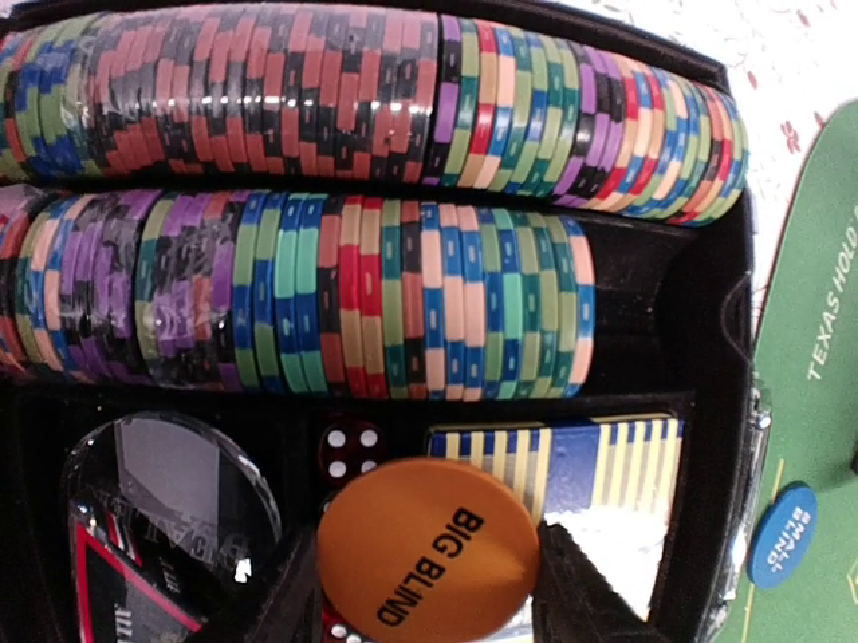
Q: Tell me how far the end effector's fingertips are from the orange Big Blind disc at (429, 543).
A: 0.9 cm.
